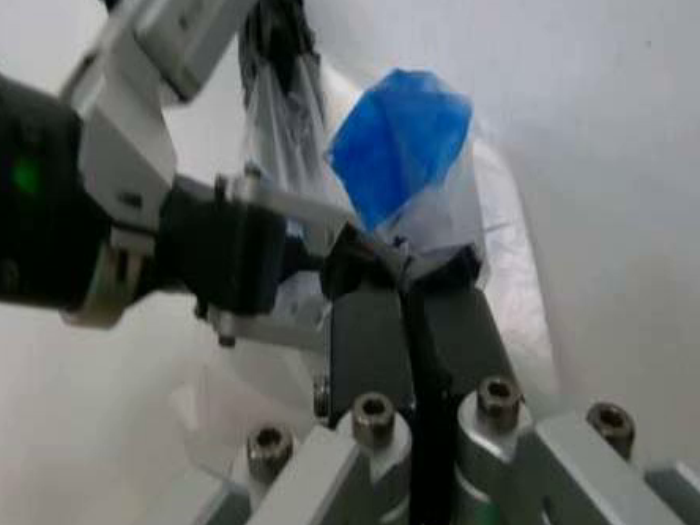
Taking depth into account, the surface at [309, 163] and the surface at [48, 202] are 260 millimetres apart.
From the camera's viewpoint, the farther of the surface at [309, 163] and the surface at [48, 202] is the surface at [309, 163].
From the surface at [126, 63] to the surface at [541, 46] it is 300 millimetres.
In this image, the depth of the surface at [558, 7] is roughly 360 millimetres.
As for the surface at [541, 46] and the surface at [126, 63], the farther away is the surface at [541, 46].
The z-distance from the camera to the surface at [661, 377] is 388 millimetres.
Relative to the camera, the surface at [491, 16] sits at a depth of 371 millimetres.
